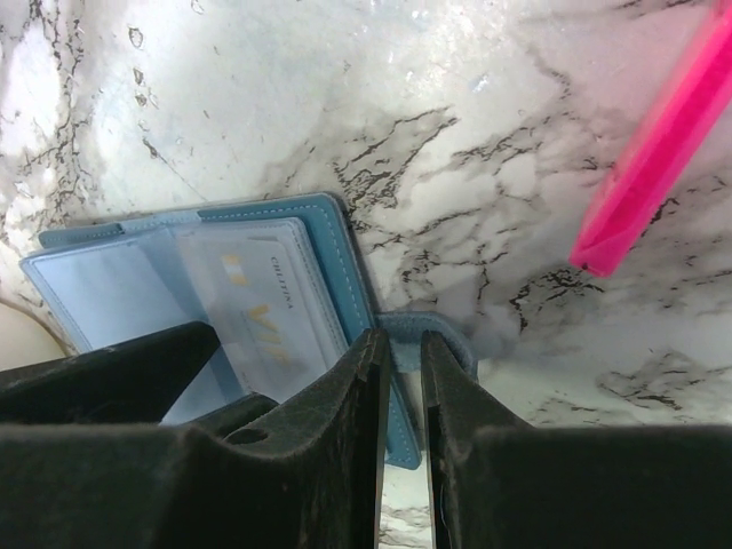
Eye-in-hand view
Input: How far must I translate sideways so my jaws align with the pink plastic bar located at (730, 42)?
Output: Something like 4.7 cm to the right.
